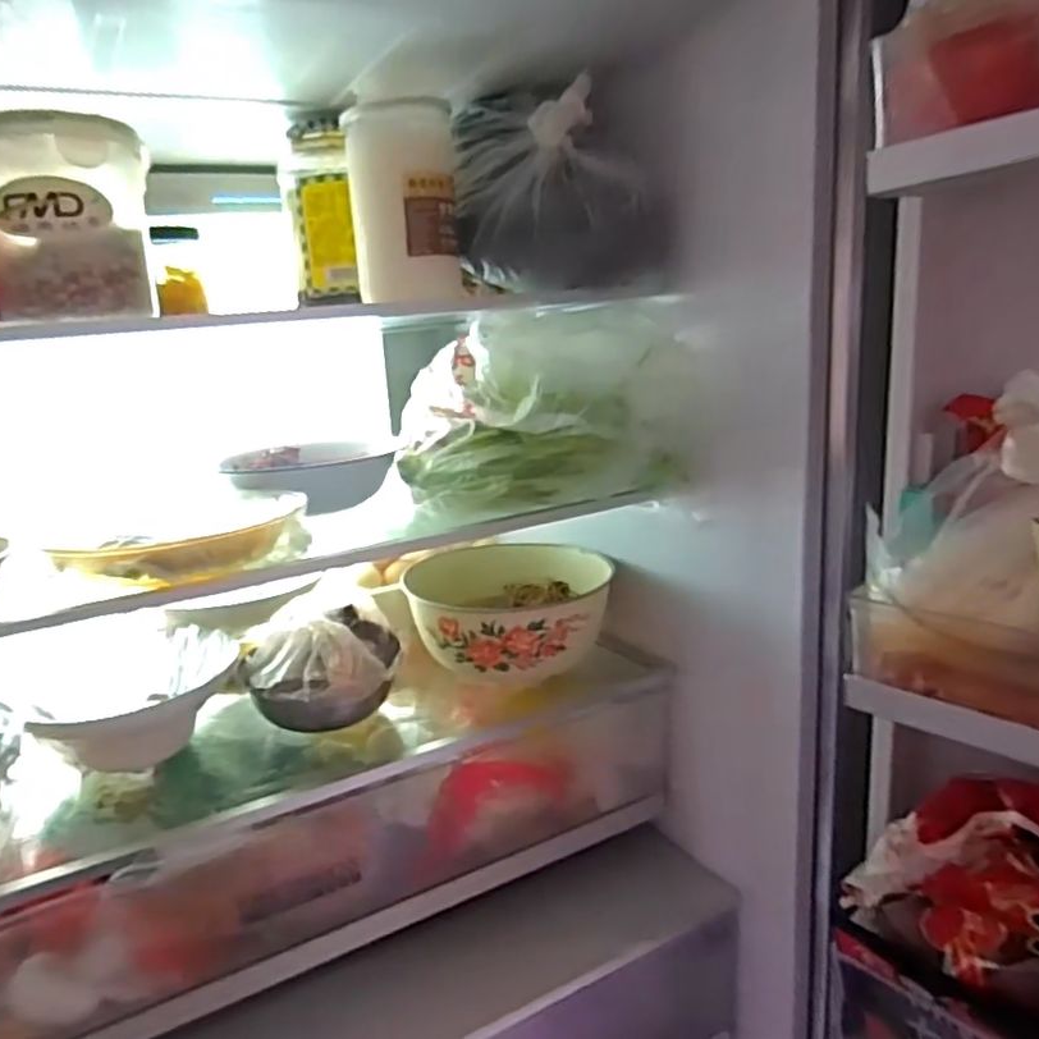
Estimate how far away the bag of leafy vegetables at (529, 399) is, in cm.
63.0
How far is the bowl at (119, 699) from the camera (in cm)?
63.5
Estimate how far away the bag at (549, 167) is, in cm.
60.6
